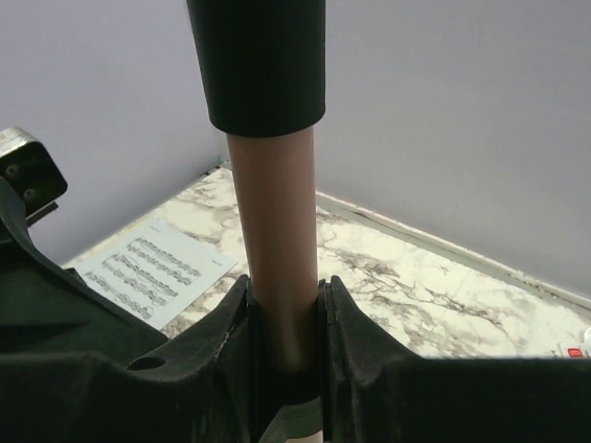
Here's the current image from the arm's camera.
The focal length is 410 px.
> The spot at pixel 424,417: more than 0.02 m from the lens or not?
yes
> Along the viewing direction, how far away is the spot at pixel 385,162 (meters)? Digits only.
0.624
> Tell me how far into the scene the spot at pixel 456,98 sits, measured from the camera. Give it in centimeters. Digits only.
49.4
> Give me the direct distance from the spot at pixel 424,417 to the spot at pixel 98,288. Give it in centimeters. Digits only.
64.4
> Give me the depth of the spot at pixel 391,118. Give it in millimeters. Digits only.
573
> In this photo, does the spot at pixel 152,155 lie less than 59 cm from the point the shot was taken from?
no
